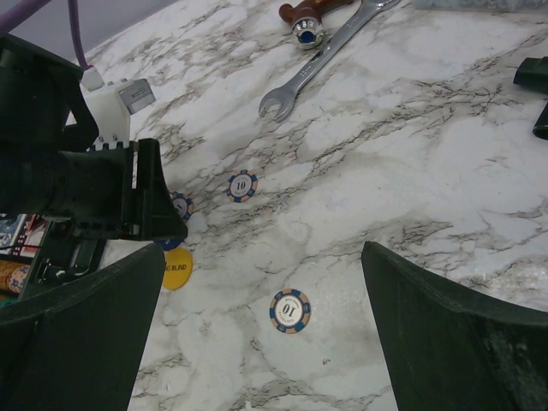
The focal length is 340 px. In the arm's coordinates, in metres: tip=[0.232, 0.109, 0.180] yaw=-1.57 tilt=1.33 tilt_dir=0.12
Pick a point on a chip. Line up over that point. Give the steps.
Chip: at (289, 304)
Spot straight below the gripper: (358, 304)
Error right in the picture ≈ -0.063 m
Error up in the picture ≈ 0.005 m
Picture right, in the arm's axes = (cos(yaw), sin(yaw)) = (cos(-1.57), sin(-1.57)) = (0.001, -1.000)
Picture up, in the arm's axes = (-sin(yaw), cos(yaw)) = (1.000, 0.001)
Move = error right × picture right + error up × picture up = -0.063 × (0.001, -1.000) + 0.005 × (1.000, 0.001) = (0.005, 0.063) m
Target = tip + move = (0.232, 0.109) + (0.005, 0.063) = (0.237, 0.172) m
Distance to move = √(0.005² + 0.063²) = 0.063 m
Lined up to begin with (within 0.02 m)? 0.063 ≥ 0.02, so no
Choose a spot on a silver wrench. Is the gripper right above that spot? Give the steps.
Silver wrench: at (282, 96)
Spot straight below the gripper: (358, 304)
Error right in the picture ≈ -0.059 m
Error up in the picture ≈ 0.244 m
Picture right, in the arm's axes = (cos(yaw), sin(yaw)) = (cos(-1.57), sin(-1.57)) = (0.001, -1.000)
Picture up, in the arm's axes = (-sin(yaw), cos(yaw)) = (1.000, 0.001)
Move = error right × picture right + error up × picture up = -0.059 × (0.001, -1.000) + 0.244 × (1.000, 0.001) = (0.244, 0.059) m
Target = tip + move = (0.232, 0.109) + (0.244, 0.059) = (0.476, 0.168) m
Distance to move = √(0.244² + 0.059²) = 0.251 m
Lined up (within 0.02 m)? 0.251 ≥ 0.02, so no
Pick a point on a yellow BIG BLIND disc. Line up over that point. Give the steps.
Yellow BIG BLIND disc: at (177, 273)
Spot straight below the gripper: (358, 304)
Error right in the picture ≈ -0.200 m
Error up in the picture ≈ 0.049 m
Picture right, in the arm's axes = (cos(yaw), sin(yaw)) = (cos(-1.57), sin(-1.57)) = (0.001, -1.000)
Picture up, in the arm's axes = (-sin(yaw), cos(yaw)) = (1.000, 0.001)
Move = error right × picture right + error up × picture up = -0.200 × (0.001, -1.000) + 0.049 × (1.000, 0.001) = (0.049, 0.200) m
Target = tip + move = (0.232, 0.109) + (0.049, 0.200) = (0.281, 0.309) m
Distance to move = √(0.049² + 0.200²) = 0.206 m
Lined up to begin with (within 0.02 m)? 0.206 ≥ 0.02, so no
